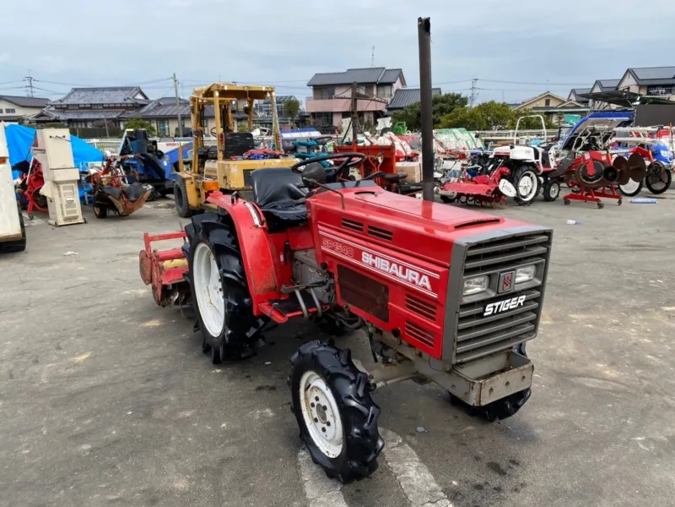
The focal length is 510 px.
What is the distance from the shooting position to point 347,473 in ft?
7.48

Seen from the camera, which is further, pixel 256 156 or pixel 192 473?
pixel 256 156

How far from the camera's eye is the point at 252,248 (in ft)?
10.7

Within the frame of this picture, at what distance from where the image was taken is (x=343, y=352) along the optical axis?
245 cm

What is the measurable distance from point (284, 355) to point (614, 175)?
9750 mm

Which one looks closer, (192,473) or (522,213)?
(192,473)

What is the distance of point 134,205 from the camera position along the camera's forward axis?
970 centimetres

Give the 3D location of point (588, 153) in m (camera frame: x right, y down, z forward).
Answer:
(5.42, -2.16, 11.07)

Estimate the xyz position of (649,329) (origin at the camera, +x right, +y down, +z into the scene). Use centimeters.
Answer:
(255, 62, 419)

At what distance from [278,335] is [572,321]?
250 centimetres

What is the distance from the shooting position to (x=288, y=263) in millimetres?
3488

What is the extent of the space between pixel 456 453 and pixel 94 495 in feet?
5.79

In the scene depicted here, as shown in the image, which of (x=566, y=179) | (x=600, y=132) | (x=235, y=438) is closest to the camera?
(x=235, y=438)

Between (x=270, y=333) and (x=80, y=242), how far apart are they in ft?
16.1

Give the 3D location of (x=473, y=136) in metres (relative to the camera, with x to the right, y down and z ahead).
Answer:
(5.81, -4.98, 21.86)

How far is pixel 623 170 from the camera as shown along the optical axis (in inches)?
437

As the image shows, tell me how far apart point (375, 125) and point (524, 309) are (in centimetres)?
3905

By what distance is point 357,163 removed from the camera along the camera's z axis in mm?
3578

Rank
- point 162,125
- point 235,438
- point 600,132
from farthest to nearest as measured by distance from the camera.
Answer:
point 162,125 → point 600,132 → point 235,438

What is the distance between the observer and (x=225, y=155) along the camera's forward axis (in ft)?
28.6

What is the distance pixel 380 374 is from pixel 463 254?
843 mm

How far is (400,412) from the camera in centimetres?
301
